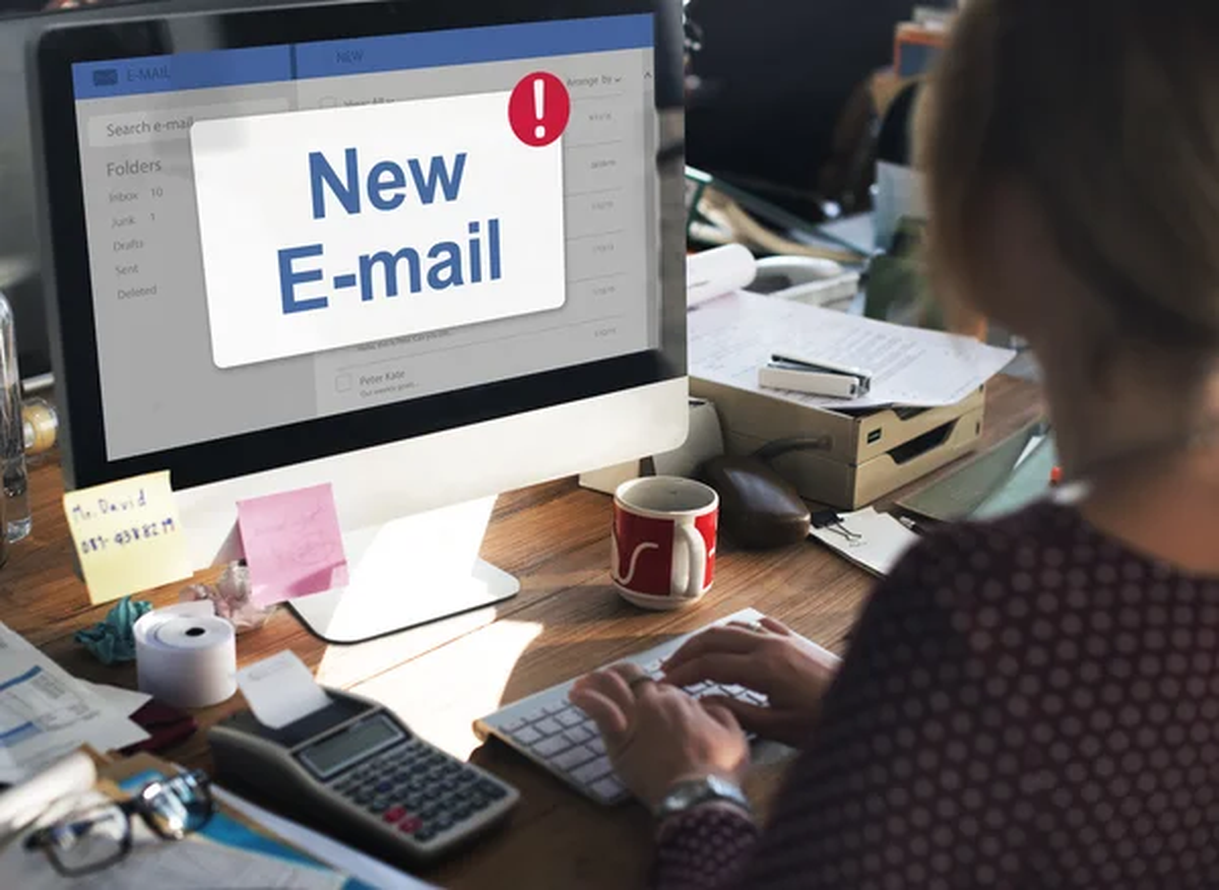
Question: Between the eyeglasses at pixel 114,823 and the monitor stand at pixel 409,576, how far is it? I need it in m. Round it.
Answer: 0.4 metres

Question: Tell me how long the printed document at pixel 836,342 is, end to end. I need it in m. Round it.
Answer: 0.3 metres

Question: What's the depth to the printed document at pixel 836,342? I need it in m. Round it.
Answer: 2.1 metres

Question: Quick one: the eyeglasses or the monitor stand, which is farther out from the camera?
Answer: the monitor stand

